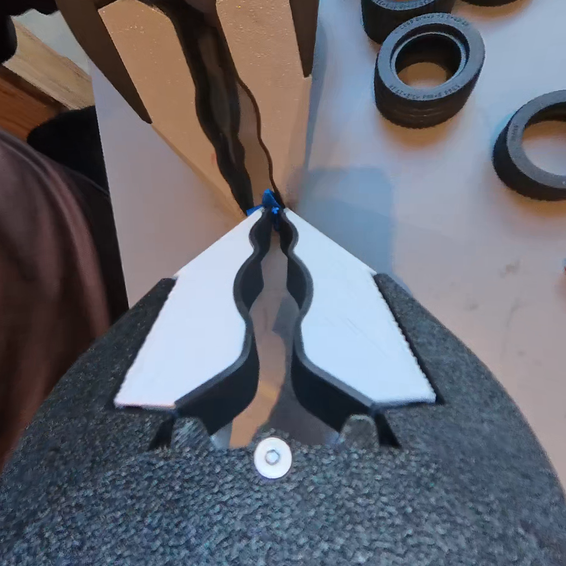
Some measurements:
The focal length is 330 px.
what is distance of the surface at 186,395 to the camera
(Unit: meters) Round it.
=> around 0.07 meters
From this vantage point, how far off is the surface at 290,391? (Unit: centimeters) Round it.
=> around 16 centimeters
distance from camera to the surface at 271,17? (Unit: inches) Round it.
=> around 4 inches
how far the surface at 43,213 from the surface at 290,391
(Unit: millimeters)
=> around 213 millimeters
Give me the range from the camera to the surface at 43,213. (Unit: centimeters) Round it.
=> around 23 centimeters
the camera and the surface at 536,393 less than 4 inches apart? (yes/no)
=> no
